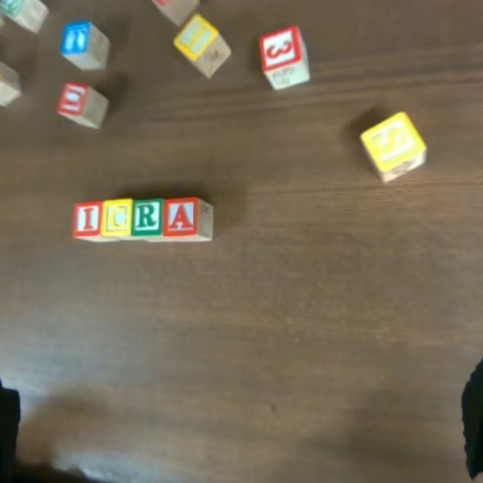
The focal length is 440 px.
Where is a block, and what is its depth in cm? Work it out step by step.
Position in the image: (396, 148)
Opposite edges: (383, 122), (407, 172)
Size in pixels = √((407 − 383)² + (172 − 122)²) = 55 px
Actual size ≈ 3.7 cm
Depth = focal length × actual size / size in pixels = 440 × 3.7 / 55 = 29.6 cm
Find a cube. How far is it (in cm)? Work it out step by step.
Position in the image: (285, 69)
Opposite edges: (277, 33), (292, 85)
Size in pixels = √((292 − 277)² + (85 − 33)²) = 54 px
Actual size ≈ 4.0 cm
Depth = focal length × actual size / size in pixels = 440 × 4.0 / 54 = 32.6 cm
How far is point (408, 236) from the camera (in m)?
0.30
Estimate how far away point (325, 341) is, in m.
0.32
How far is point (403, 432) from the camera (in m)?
0.29
